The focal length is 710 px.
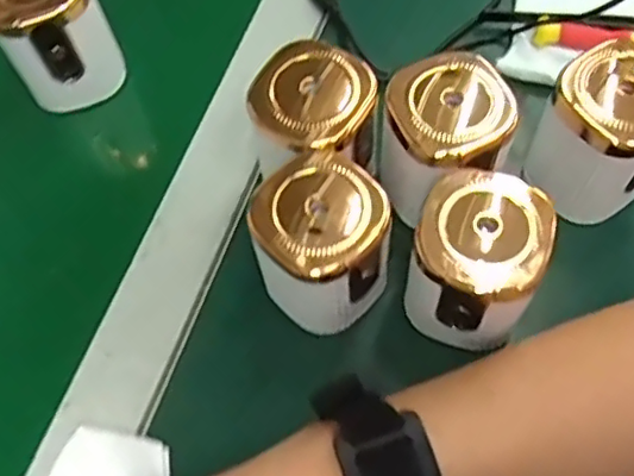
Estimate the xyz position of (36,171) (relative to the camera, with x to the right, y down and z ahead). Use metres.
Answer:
(-0.181, -0.043, 0.458)

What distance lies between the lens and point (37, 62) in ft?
1.234

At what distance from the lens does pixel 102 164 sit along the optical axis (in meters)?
0.467

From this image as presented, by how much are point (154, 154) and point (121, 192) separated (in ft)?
0.120

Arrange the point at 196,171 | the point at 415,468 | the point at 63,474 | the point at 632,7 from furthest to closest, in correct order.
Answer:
the point at 632,7, the point at 196,171, the point at 63,474, the point at 415,468

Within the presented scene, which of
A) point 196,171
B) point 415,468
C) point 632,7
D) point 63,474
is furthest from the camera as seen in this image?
point 632,7

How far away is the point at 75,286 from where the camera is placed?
1.546 feet

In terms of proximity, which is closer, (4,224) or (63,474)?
(63,474)

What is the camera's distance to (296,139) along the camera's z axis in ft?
1.023

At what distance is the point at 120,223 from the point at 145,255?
0.122 meters

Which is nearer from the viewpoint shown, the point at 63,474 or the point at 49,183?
the point at 63,474

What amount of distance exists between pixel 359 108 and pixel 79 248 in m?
0.249

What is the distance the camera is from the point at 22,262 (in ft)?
1.514

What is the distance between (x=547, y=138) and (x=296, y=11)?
0.578 feet

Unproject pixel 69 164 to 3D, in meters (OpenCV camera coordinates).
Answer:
(-0.161, -0.048, 0.462)

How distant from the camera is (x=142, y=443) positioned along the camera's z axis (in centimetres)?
31.8

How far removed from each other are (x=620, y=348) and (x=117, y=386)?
0.736 feet

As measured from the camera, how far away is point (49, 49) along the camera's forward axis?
1.214ft

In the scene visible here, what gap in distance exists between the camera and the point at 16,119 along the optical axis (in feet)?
1.470

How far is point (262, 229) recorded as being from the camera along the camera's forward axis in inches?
11.44

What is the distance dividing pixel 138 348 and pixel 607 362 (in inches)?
8.36

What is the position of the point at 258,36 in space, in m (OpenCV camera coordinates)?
(-0.035, -0.121, 0.424)

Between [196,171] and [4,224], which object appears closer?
[196,171]
